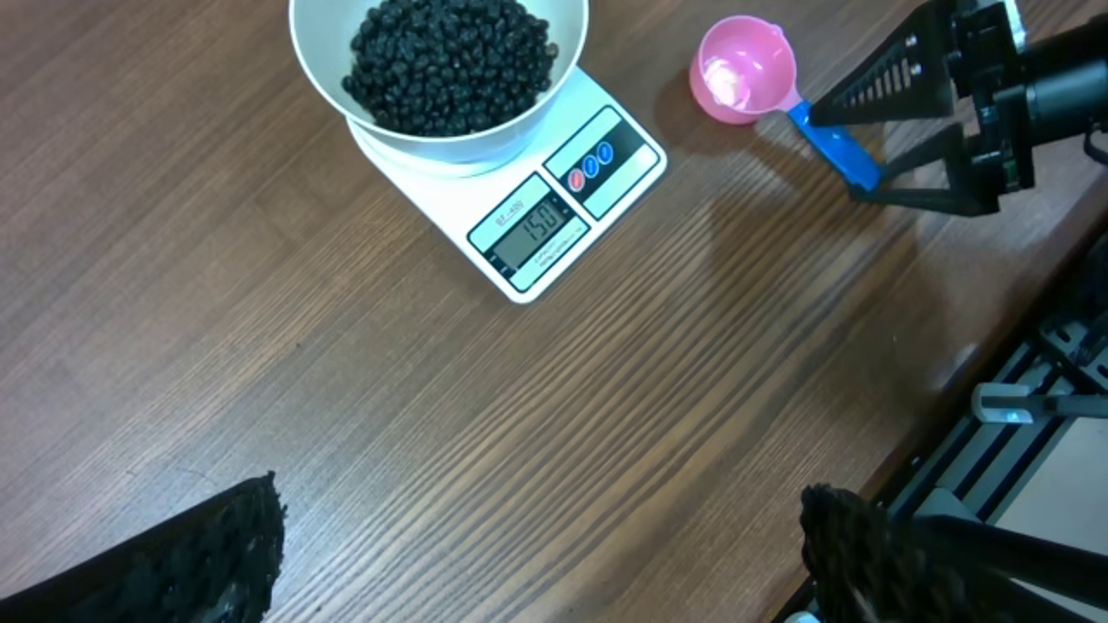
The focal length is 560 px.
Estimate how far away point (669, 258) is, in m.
0.40
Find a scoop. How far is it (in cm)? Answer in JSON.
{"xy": [745, 63], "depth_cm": 41.2}
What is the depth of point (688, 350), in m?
0.39
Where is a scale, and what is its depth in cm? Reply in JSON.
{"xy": [525, 213], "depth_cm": 38.0}
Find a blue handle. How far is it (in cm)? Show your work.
Position in the image: (833, 141)
Edges: (798, 104), (875, 186)
Size in the image = sqrt((875 - 798)^2 + (186 - 104)^2) = 112 px
Real size ≈ 8.1 cm
Distance = focal length * real size / size in the image = 560 * 8.1 / 112 = 40.5 cm
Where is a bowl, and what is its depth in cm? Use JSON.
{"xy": [333, 28], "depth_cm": 34.4}
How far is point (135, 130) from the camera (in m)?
0.40
